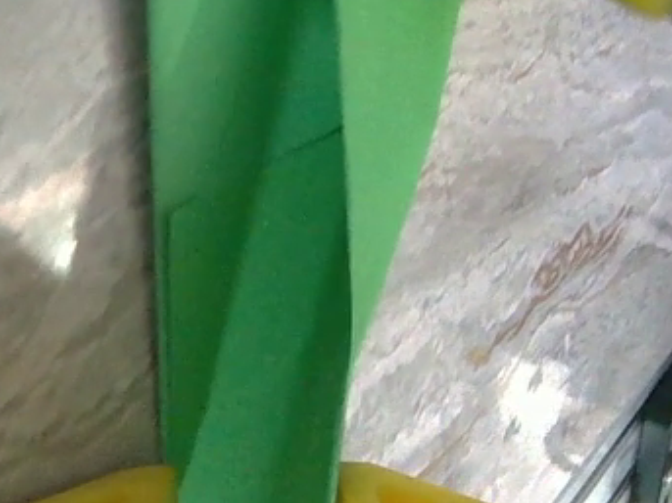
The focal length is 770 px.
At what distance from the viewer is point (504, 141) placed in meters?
0.140

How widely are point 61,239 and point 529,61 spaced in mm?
96

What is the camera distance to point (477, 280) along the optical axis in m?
0.147

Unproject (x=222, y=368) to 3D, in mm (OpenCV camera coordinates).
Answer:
(-14, 14, 92)

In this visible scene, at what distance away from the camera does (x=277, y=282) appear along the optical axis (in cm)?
9.2

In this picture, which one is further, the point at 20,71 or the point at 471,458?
the point at 471,458

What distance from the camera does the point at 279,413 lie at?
0.095 metres

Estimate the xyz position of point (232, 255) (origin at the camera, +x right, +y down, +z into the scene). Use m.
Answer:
(-0.012, 0.000, 0.088)

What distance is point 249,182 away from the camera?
8.7cm

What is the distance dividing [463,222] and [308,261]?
51 mm

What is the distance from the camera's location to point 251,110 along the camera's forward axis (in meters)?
0.084

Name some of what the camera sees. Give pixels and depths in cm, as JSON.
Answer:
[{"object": "green paper", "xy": [249, 139], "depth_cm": 8.5}]

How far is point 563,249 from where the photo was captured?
0.581ft

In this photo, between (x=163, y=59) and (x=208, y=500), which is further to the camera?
(x=208, y=500)

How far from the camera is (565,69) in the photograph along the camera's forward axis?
5.93 inches

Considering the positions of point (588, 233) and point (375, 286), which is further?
point (588, 233)

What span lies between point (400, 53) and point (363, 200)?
0.019 meters

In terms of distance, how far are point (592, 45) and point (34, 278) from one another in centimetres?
12.5
